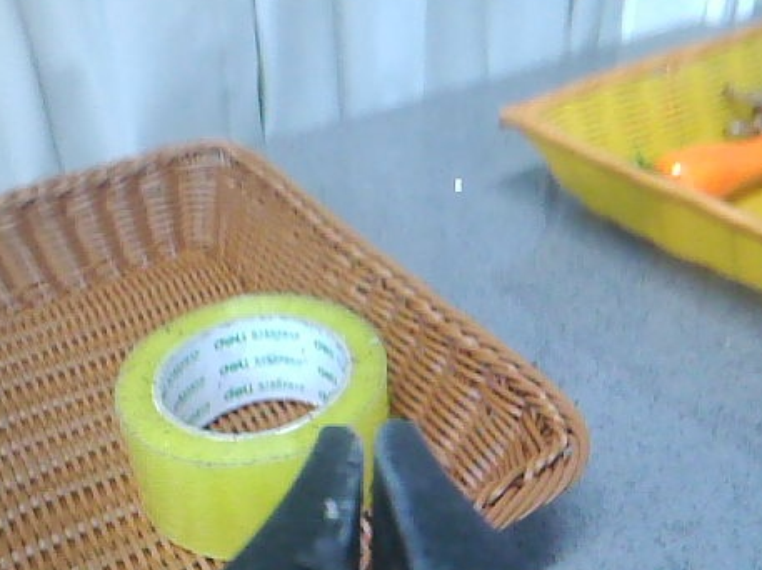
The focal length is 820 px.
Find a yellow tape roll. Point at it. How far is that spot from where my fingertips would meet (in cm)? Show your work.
Where the fingertips would meet: pixel (358, 521), depth ≈ 11.6 cm
Yellow tape roll: pixel (210, 487), depth ≈ 29.1 cm
Forward = object depth - fingertip depth = 29.1 - 11.6 = 17.5 cm
Right of the fingertips ≈ -5.3 cm
Down from the fingertips ≈ 3.7 cm
Total distance = √(forward² + right² + down²) = √(17.5² + (-5.3)² + 3.7²) = 18.7 cm
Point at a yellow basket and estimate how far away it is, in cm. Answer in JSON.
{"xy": [647, 105], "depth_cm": 59.0}
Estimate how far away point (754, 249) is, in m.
0.423
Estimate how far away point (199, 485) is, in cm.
29.2
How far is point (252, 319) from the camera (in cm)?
36.3
